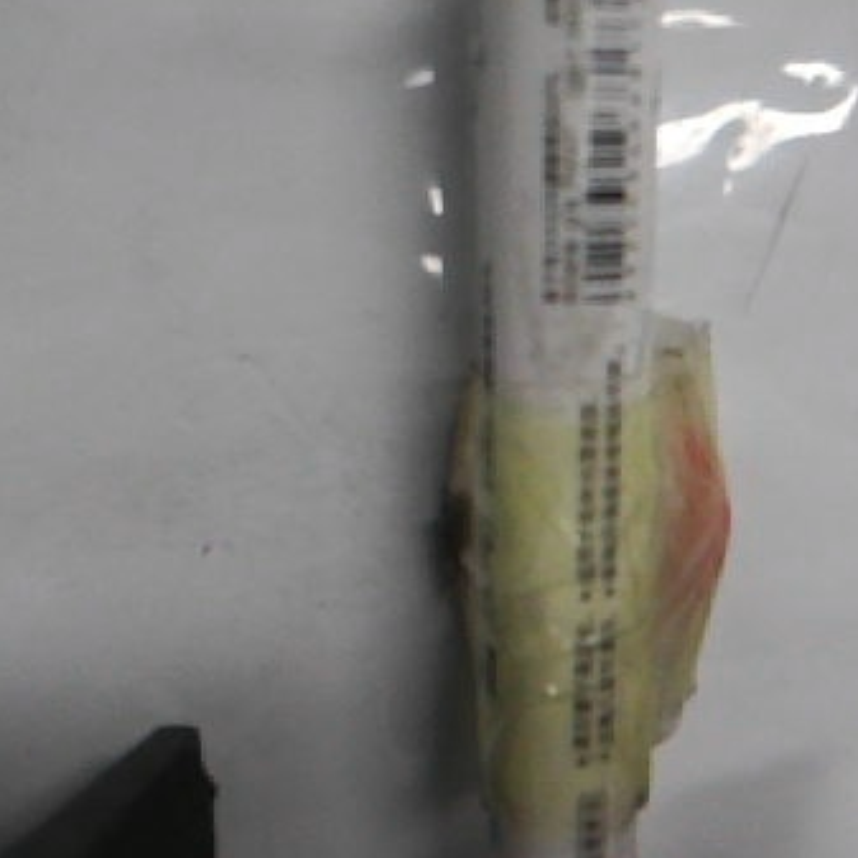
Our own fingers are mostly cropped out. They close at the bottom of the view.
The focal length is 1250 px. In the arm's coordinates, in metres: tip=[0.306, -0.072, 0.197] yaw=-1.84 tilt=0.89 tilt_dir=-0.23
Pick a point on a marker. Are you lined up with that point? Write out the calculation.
Marker: at (591, 479)
Going straight down, the gripper lands at: (557, 825)
Error right in the picture ~ 0.003 m
Error up in the picture ~ 0.024 m
Picture right, in the arm's axes = (cos(yaw), sin(yaw)) = (cos(-1.84), sin(-1.84)) = (-0.266, -0.964)
Picture up, in the arm's axes = (-sin(yaw), cos(yaw)) = (0.964, -0.266)
Move = error right * picture right + error up * picture up = 0.003 * (-0.266, -0.964) + 0.024 * (0.964, -0.266) = (0.022, -0.009) m
New position = tip + move = (0.306, -0.072) + (0.022, -0.009) = (0.328, -0.081) m
Length of the move = sqrt(0.022**2 + (-0.009)**2) = 0.024 m
Lined up (within 0.02 m)? 0.024 >= 0.02, so no
